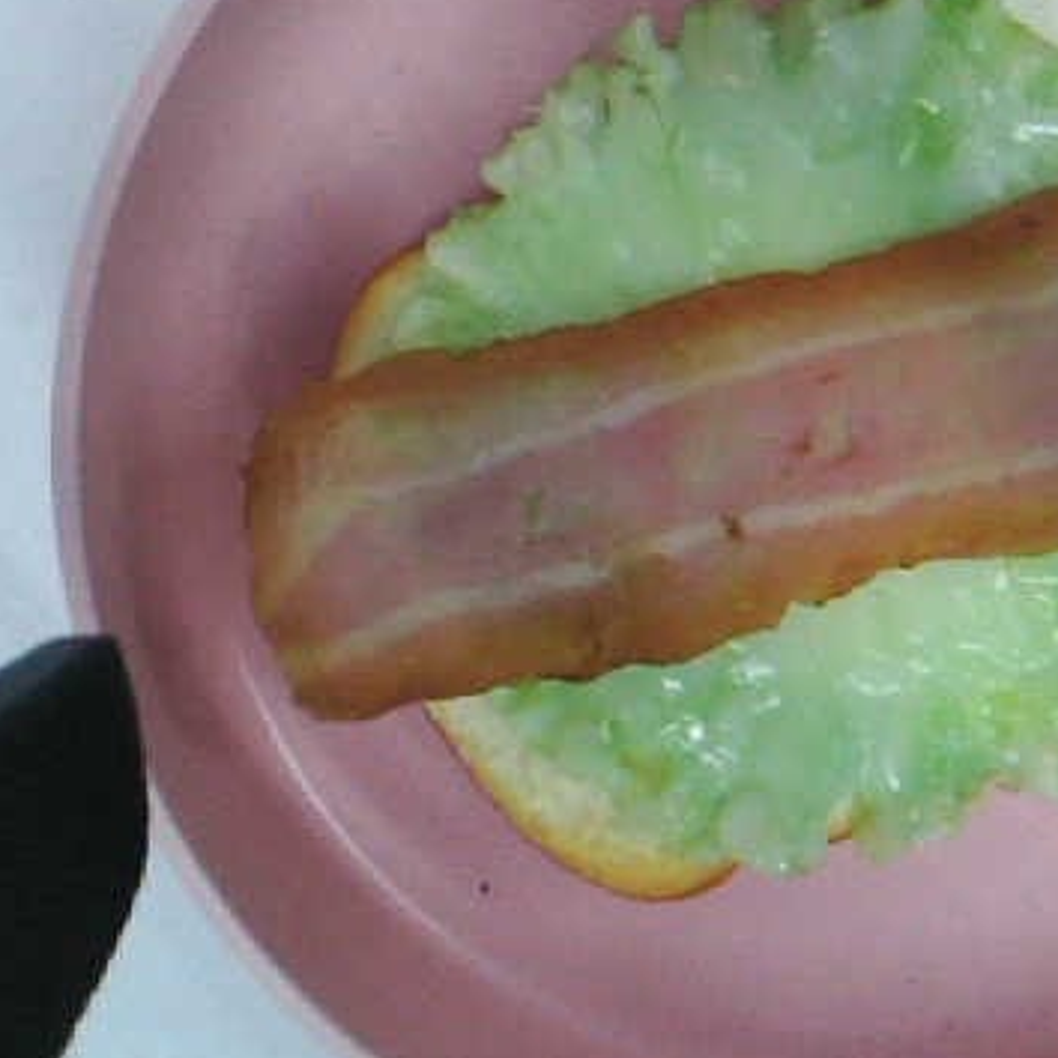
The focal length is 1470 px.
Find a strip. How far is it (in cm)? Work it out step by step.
Pixel: (575, 500)
Edge pixels: (728, 283), (810, 601)
Size in the image = √((810 - 728)² + (601 - 283)²) = 328 px
Physical size ≈ 3.9 cm
Distance from the camera = focal length × physical size / size in the image = 1470 × 3.9 / 328 = 17.5 cm
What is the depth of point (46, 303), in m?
0.218
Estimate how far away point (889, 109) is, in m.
0.192
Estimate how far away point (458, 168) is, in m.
0.213
